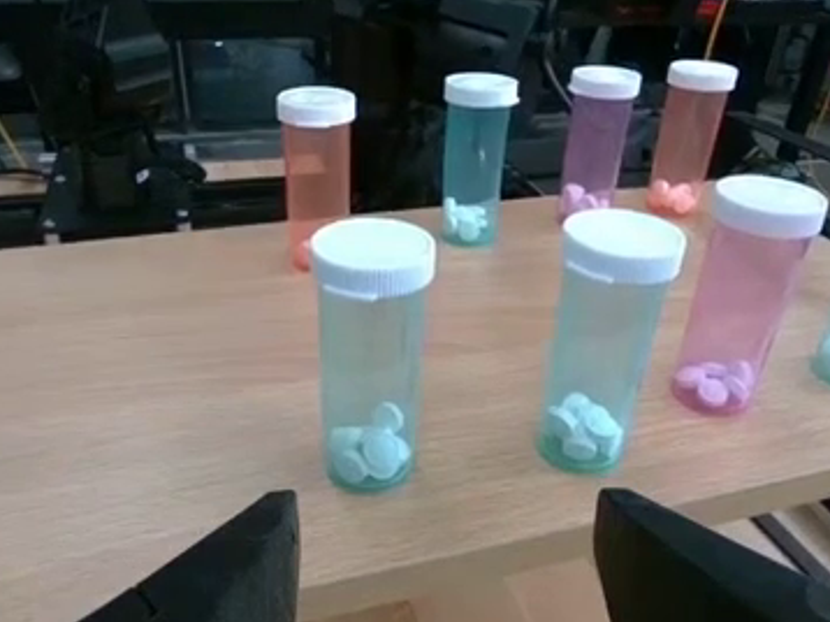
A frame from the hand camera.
Query: Which of the blue translucent bottle near (478, 91) or the pink bottle near (768, 207) could be slid right, as the camera sees it, without getting any closer to the other?
Result: the pink bottle
Query: If the robot visits the blue translucent bottle near (478, 91) first and then the pink bottle near (768, 207), which way does it travel between them, right or left?
Result: right
Query: Which would a lidar pulse from the camera bounce back from later: the pink bottle near (768, 207) or the blue translucent bottle near (478, 91)?
Result: the blue translucent bottle
